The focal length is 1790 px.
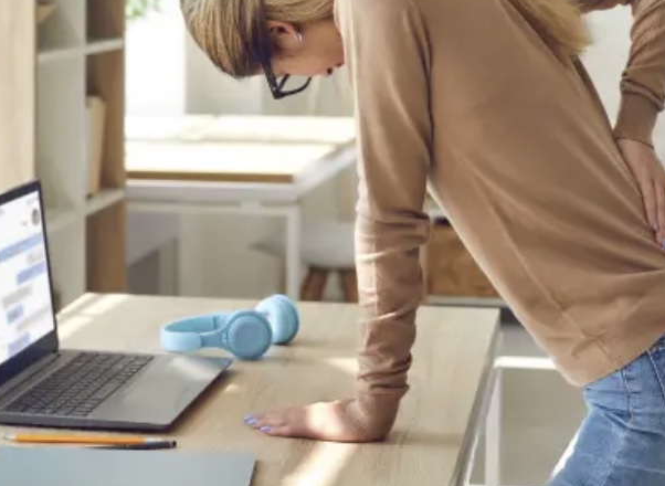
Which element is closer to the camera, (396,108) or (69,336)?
(396,108)

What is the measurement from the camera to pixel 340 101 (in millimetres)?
6802

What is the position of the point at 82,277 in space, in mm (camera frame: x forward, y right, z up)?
(3845, -538, -75)

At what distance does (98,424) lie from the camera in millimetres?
1959

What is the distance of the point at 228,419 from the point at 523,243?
1.47ft

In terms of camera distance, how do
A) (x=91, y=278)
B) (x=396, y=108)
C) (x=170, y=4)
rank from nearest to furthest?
(x=396, y=108), (x=91, y=278), (x=170, y=4)

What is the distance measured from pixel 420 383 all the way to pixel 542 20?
55 centimetres

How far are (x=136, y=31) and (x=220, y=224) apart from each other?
2.71 feet

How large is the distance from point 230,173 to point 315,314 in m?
1.77

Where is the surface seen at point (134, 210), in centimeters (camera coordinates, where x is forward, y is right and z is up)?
(472, -52, 9)

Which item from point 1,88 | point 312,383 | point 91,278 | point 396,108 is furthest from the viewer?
point 91,278

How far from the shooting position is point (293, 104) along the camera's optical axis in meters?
6.83

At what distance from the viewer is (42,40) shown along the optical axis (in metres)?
3.68

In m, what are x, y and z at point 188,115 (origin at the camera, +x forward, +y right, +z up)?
(6.33, -0.51, 0.45)

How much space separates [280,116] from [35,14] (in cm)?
311

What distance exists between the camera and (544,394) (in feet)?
16.5

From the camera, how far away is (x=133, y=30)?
6.28 m

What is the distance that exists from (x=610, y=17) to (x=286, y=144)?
2086 mm

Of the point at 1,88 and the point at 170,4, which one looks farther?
the point at 170,4

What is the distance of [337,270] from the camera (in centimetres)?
552

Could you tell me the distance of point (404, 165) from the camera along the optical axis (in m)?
1.76

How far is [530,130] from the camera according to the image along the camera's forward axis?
1755mm
